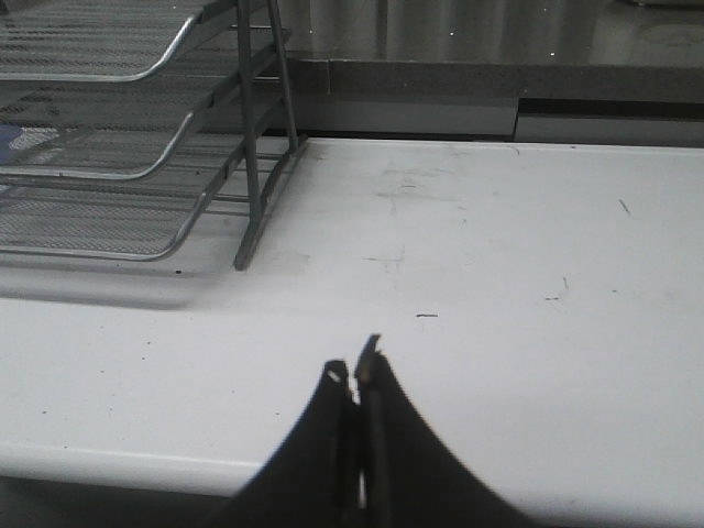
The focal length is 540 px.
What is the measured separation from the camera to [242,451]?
11.54 inches

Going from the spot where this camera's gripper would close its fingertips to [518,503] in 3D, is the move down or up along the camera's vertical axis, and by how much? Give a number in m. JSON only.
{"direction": "down", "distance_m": 0.092}

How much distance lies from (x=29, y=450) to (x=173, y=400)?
76 millimetres

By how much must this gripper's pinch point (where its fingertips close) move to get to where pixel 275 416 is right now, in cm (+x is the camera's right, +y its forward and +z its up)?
(-4.5, 19.7, -6.3)

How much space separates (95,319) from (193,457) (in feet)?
0.49

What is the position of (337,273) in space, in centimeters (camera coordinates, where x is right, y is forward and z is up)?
(-0.9, 43.3, -1.8)

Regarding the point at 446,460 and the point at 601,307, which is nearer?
the point at 446,460

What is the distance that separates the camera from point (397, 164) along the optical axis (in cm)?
61.0

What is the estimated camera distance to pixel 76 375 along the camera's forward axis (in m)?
0.34

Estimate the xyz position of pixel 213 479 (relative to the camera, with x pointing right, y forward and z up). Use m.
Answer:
(-0.070, 0.283, -0.118)

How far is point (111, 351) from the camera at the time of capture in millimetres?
358

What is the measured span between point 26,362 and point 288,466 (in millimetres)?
342

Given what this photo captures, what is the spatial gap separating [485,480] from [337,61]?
48.5 centimetres

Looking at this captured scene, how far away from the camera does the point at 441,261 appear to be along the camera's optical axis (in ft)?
1.47

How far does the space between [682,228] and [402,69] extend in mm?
327

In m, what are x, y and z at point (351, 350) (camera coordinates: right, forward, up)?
(0.002, 0.359, -0.066)

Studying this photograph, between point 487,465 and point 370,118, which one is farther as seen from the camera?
point 370,118

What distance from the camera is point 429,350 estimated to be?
35.7cm

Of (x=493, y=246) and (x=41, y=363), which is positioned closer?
(x=41, y=363)

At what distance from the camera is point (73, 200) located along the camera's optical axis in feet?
1.72

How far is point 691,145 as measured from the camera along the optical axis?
63.7 centimetres

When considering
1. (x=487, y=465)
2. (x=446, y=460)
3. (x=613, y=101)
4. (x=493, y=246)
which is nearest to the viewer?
(x=446, y=460)

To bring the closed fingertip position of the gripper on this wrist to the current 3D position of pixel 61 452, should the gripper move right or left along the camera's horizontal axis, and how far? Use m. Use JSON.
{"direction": "left", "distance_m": 0.158}

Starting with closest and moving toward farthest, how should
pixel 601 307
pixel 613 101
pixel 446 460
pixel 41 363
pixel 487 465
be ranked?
pixel 446 460 → pixel 487 465 → pixel 41 363 → pixel 601 307 → pixel 613 101

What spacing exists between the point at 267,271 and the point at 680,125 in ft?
1.67

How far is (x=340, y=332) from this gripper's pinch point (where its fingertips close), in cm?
25.8

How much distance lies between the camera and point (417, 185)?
564 millimetres
